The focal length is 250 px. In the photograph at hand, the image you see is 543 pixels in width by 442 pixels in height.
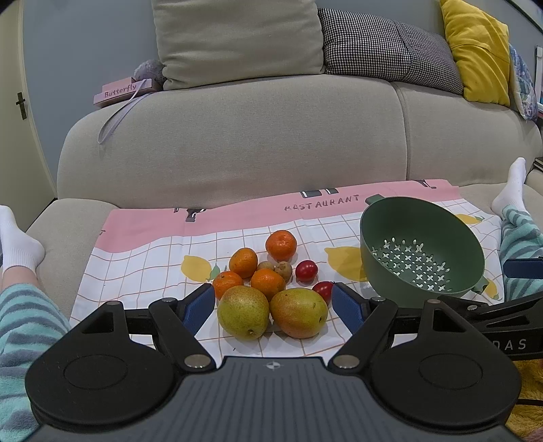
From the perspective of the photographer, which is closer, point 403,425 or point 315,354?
point 403,425

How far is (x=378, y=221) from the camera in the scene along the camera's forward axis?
37.6cm

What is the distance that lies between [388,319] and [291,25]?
2.199ft

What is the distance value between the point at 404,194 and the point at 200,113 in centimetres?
51.2

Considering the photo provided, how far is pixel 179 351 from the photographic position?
0.209 feet

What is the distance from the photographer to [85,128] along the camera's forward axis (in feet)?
1.66

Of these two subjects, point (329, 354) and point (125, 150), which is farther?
point (125, 150)

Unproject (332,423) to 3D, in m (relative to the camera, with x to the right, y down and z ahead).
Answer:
(0.012, 0.040, 0.040)

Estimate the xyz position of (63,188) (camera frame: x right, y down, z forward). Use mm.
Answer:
(-586, -108, 524)

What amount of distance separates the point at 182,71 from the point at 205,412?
2.172 feet

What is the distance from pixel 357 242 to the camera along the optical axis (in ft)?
1.37

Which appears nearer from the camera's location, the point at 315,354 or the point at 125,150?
the point at 315,354

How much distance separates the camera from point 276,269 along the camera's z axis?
35.8 cm

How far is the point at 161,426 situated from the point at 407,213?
1.401 ft

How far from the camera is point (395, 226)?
393 millimetres

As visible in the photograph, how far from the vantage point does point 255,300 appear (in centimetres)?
27.8

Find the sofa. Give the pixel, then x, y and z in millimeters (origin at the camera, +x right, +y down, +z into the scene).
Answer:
(272,143), at (-2, -190, 552)

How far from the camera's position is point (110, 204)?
0.55 meters
